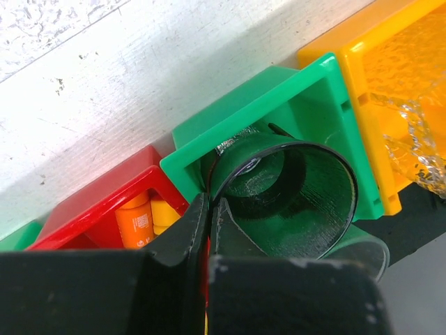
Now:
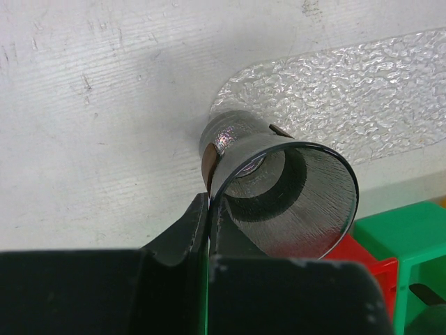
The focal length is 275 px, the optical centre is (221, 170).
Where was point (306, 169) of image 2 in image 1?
moved
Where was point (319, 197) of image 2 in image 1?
moved
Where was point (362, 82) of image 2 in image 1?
out of view
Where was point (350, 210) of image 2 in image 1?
moved
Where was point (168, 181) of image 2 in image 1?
out of view
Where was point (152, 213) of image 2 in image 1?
out of view
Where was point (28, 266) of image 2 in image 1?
on the gripper
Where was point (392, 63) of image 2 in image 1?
out of view
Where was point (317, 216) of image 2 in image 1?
moved
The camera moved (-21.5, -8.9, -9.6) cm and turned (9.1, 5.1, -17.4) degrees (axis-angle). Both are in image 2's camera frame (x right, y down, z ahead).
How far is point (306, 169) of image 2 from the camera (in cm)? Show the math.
Same point in image 1: it moved, so can't triangulate
Estimated depth ~ 17.4 cm
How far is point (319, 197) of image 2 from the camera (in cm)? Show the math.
Same point in image 1: it moved, so can't triangulate
Estimated depth ~ 16.6 cm
